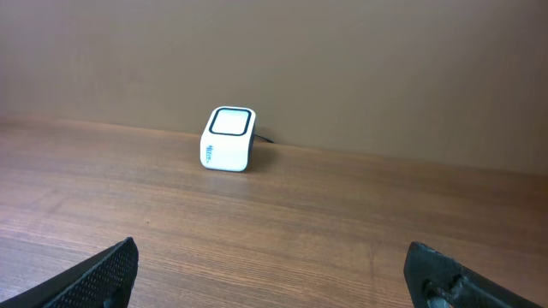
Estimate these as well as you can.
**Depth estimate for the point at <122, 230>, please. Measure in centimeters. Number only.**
36.2

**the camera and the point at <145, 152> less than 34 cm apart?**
no

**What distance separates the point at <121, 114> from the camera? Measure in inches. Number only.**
27.3

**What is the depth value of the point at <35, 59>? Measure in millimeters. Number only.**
671

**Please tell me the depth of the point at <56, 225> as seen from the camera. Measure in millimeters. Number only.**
365

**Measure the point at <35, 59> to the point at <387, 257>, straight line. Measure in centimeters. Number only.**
86.8

